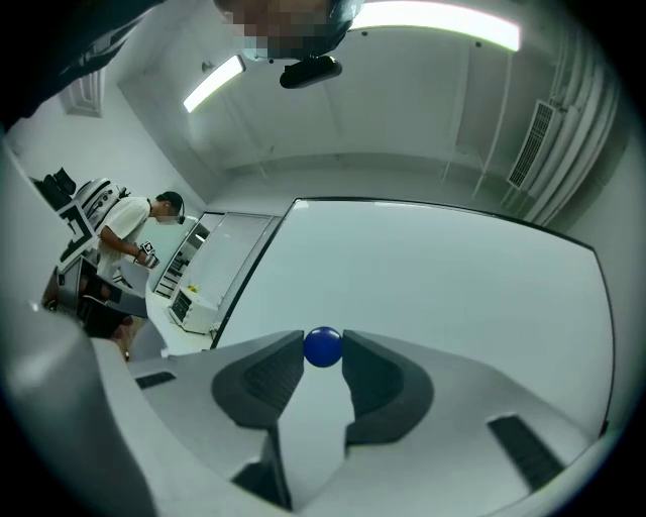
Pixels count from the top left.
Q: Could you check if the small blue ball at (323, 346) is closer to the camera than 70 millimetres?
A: No.
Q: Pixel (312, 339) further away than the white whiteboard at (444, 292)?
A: No.
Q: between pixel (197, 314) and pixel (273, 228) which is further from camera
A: Pixel (273, 228).
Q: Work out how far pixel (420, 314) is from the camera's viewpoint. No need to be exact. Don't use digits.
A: Two hundred thirty-nine millimetres.
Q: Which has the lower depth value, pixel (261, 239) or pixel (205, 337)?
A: Pixel (205, 337).
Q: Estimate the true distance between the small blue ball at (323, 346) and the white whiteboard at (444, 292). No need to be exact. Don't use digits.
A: Two hundred seventy-five millimetres.
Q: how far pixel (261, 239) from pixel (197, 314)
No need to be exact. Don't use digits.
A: One thousand eighty-eight millimetres.
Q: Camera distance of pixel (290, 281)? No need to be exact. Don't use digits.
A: Three hundred fifty-eight millimetres.
